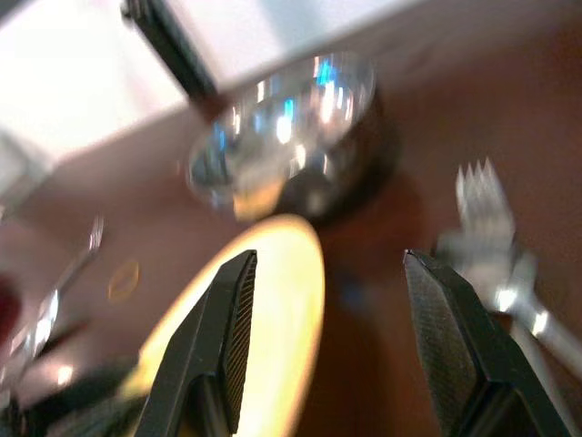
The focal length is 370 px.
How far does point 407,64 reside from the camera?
0.365m

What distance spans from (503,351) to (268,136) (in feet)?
0.921

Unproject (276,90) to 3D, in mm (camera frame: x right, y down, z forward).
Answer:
(-12, -106, 323)

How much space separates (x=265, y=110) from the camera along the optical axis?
0.327 meters

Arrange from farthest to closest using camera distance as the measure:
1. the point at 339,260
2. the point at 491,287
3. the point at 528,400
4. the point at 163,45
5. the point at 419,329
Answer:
1. the point at 163,45
2. the point at 339,260
3. the point at 491,287
4. the point at 419,329
5. the point at 528,400

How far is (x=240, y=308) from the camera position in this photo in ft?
0.271

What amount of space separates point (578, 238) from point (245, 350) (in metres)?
0.156

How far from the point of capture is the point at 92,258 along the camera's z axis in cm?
42.7

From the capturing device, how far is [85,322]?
338 mm

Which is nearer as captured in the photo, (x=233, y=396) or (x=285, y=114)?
(x=233, y=396)

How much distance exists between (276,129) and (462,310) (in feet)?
0.885

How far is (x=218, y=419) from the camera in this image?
0.067 m

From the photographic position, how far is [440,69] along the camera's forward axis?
0.325 m

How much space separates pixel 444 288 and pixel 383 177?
0.598 feet

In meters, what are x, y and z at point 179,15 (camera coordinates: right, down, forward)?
(-0.253, -0.447, 0.833)

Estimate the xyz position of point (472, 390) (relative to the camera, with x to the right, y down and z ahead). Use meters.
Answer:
(0.033, 0.032, 0.067)

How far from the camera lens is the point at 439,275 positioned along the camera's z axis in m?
0.088

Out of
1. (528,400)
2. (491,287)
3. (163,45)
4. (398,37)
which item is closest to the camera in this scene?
(528,400)

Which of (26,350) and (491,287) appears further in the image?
(26,350)

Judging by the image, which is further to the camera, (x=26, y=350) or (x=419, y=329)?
(x=26, y=350)

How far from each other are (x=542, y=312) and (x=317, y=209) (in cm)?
13.6

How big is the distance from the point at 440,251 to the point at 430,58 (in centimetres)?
23.5

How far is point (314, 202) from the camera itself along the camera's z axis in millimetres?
239
